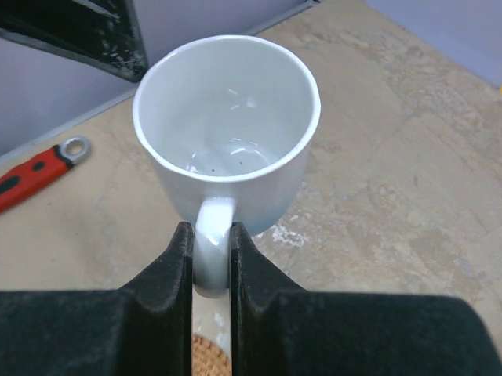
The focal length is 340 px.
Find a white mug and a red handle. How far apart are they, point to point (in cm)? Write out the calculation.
White mug: pixel (227, 107), depth ≈ 19.9 cm
Red handle: pixel (38, 172), depth ≈ 34.5 cm
Difference across the image ≈ 19.1 cm
Depth difference = 34.5 - 19.9 = 14.6 cm
Straight-line distance = √(difference across the image² + depth difference²) = √(19.1² + 14.6²) = 24.0 cm
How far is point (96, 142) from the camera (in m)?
0.38
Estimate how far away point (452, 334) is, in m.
0.03
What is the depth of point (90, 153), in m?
0.37
